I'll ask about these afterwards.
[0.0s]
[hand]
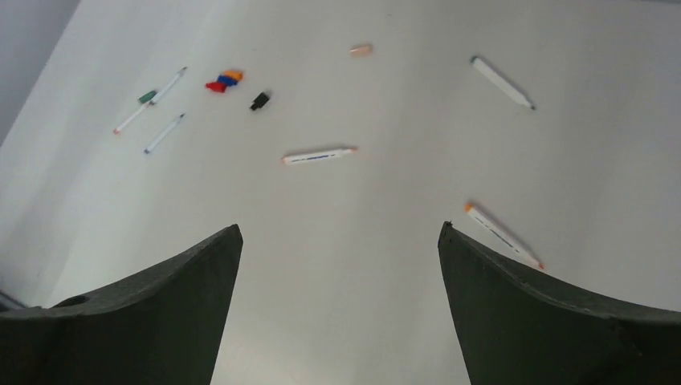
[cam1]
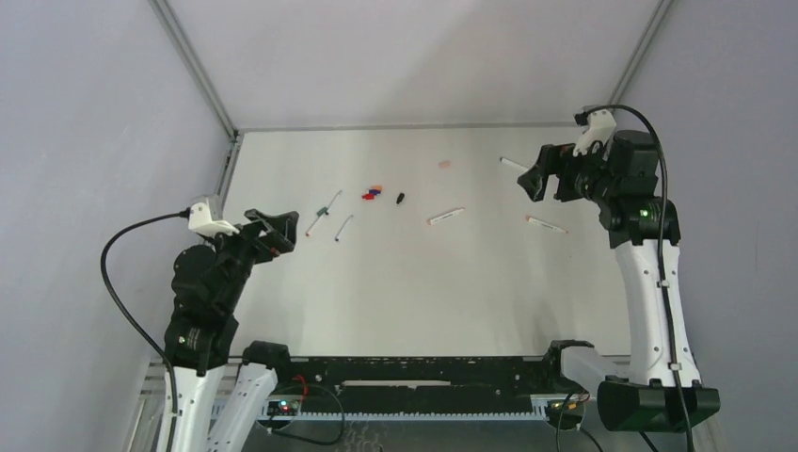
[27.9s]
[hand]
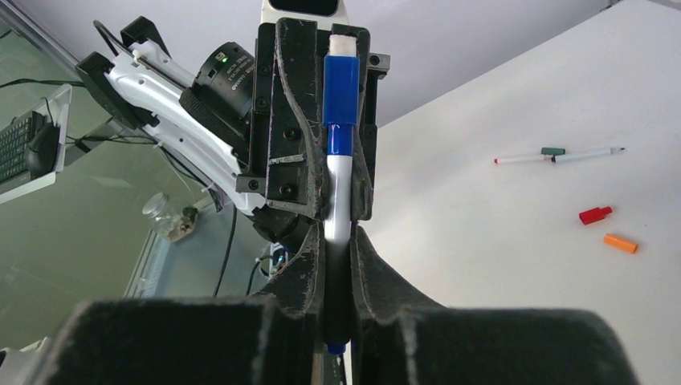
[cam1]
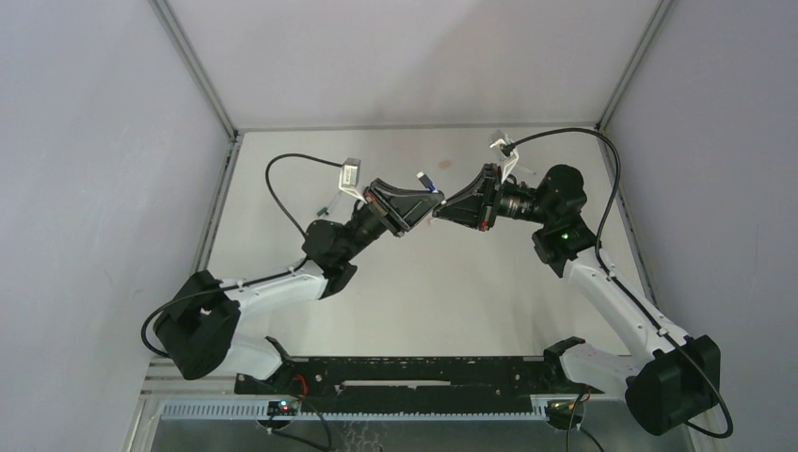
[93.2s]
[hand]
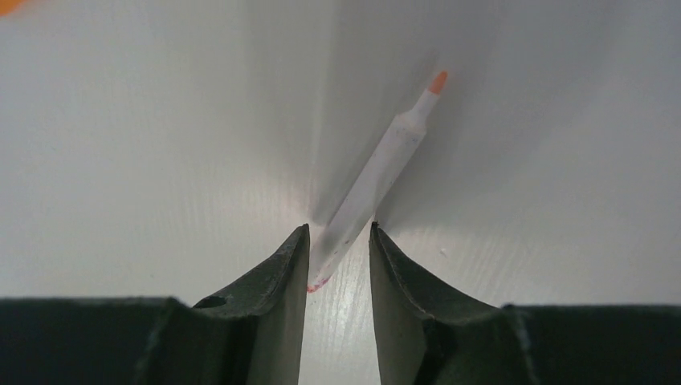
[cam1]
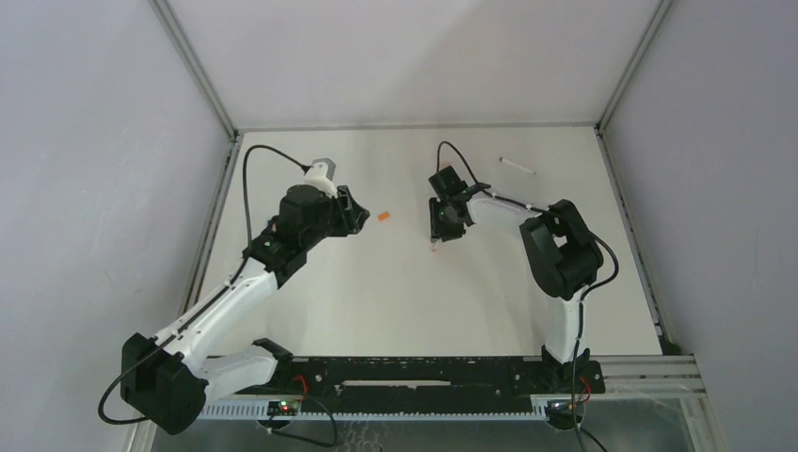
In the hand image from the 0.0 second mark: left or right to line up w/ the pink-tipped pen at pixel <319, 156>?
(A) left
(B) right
(A) left
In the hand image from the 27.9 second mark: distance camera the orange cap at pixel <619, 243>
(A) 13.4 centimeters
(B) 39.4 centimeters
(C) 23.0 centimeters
(B) 39.4 centimeters
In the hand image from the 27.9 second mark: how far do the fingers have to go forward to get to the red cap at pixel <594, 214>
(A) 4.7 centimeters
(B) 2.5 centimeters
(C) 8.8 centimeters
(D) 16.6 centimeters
(D) 16.6 centimeters
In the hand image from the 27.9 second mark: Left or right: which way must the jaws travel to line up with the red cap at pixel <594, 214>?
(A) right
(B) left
(A) right
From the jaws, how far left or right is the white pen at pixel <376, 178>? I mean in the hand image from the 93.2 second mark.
1.5 centimeters to the right
